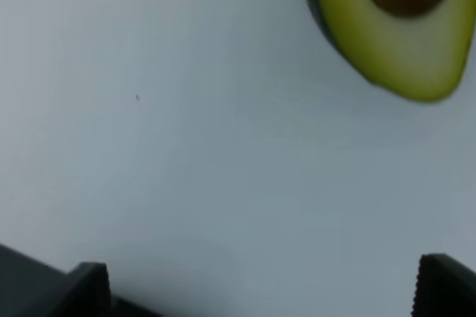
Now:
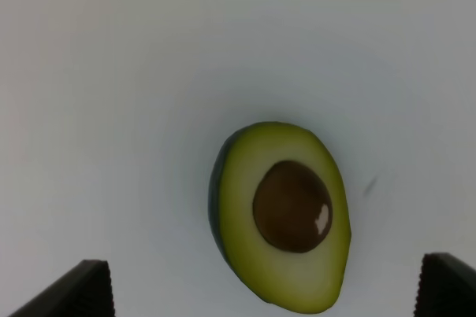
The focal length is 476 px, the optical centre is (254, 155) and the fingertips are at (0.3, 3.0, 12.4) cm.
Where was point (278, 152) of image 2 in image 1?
out of view
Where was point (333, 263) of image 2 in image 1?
[457, 36]
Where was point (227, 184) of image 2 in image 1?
out of view
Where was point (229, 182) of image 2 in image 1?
out of view
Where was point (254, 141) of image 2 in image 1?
out of view
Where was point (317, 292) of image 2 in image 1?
[433, 73]
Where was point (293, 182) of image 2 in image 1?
out of view
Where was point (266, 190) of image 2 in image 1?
out of view
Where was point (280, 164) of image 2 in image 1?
out of view
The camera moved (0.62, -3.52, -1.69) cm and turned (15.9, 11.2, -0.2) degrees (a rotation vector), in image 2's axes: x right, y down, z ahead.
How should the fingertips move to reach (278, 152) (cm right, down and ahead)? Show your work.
Match in image 1: out of view, so can't triangulate
Depth by eye ≈ 20.2 cm
Right of the camera = (x - centre x) · depth / focal length = (278 - 254) · 20.2 / 476 = 1.0 cm
Down from the camera = (y - centre y) · depth / focal length = (152 - 155) · 20.2 / 476 = -0.1 cm
From the fingertips = (right, down, depth) - fingertips = (1.0, -0.1, 20.2) - (0.3, 3.0, 12.4) = (0.7, -3.1, 7.8) cm
Would closing now pinch that exact spot? no
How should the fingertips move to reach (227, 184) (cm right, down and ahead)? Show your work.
Match in image 1: out of view, so can't triangulate
Depth by eye ≈ 19.2 cm
Right of the camera = (x - centre x) · depth / focal length = (227 - 254) · 19.2 / 476 = -1.1 cm
Down from the camera = (y - centre y) · depth / focal length = (184 - 155) · 19.2 / 476 = 1.2 cm
From the fingertips = (right, down, depth) - fingertips = (-1.1, 1.2, 19.2) - (0.3, 3.0, 12.4) = (-1.4, -1.8, 6.8) cm
Would closing now pinch that exact spot? no
